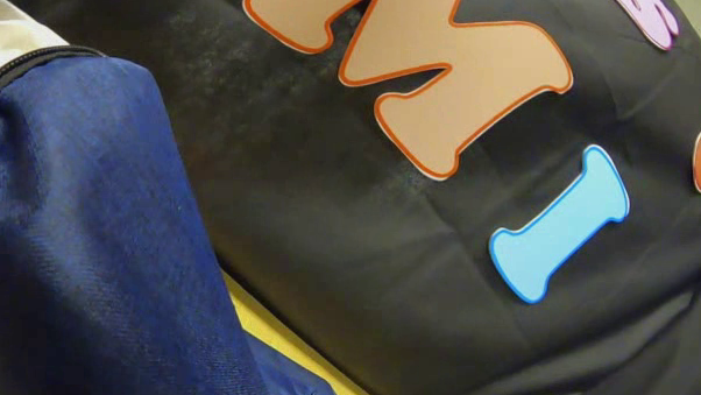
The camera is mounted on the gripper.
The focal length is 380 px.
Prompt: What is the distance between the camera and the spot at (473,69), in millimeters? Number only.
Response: 416

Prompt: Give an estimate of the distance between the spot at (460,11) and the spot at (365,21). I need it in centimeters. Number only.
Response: 11.6

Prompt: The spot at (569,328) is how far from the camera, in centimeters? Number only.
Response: 57.0

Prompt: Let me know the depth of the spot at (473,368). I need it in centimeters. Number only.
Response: 55.4

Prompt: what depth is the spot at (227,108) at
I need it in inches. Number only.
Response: 16.0

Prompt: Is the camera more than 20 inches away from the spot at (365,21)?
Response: No.

